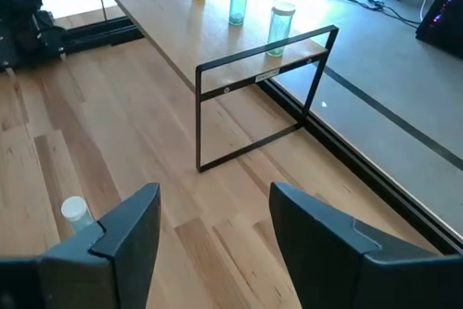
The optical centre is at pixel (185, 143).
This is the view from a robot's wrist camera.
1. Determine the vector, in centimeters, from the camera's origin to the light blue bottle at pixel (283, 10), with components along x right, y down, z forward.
10.6, -15.2, 34.5
